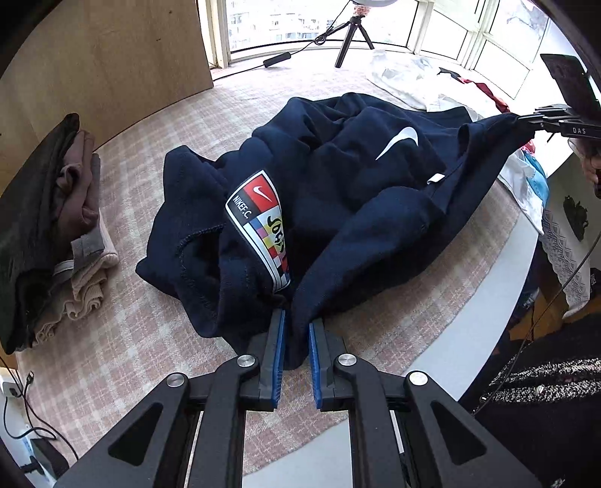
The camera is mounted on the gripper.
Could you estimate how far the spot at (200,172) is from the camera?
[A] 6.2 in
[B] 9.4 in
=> [A] 6.2 in
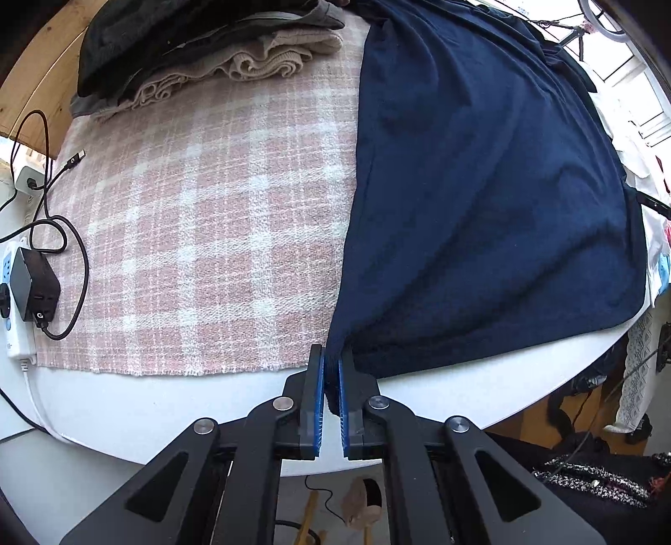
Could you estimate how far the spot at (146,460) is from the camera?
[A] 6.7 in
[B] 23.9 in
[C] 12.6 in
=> [A] 6.7 in
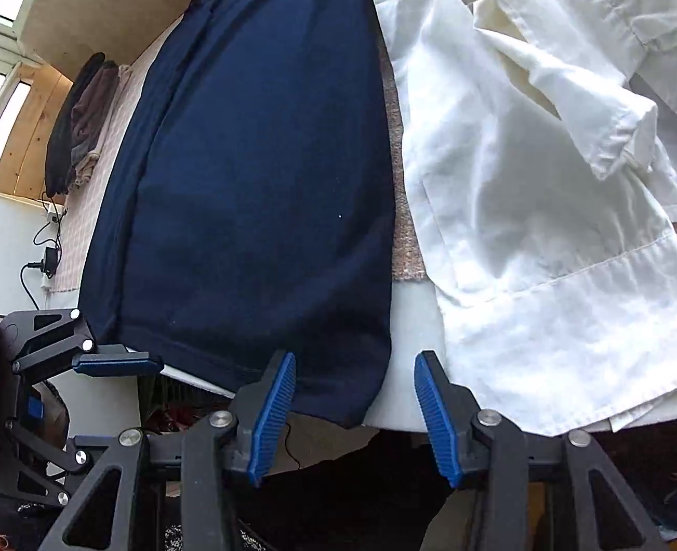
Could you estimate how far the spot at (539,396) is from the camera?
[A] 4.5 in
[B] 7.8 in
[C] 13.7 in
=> [A] 4.5 in
